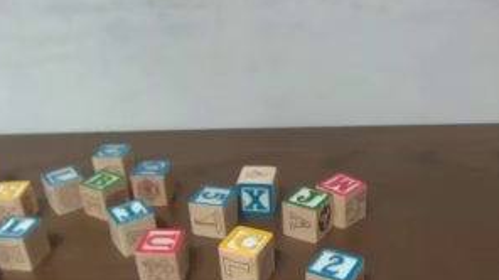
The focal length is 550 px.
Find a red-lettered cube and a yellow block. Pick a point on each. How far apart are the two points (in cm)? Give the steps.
Red-lettered cube: at (162, 262), depth ≈ 37.6 cm
Yellow block: at (245, 242), depth ≈ 37.5 cm
Gap in the image plane ≈ 5.8 cm
Depth gap = 37.6 - 37.5 = 0.1 cm
Straight-line distance = √(gap in the image plane² + depth gap²) = √(5.8² + 0.1²) = 5.8 cm
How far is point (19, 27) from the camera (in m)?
0.595
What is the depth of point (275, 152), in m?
0.561
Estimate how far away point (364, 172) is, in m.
0.513
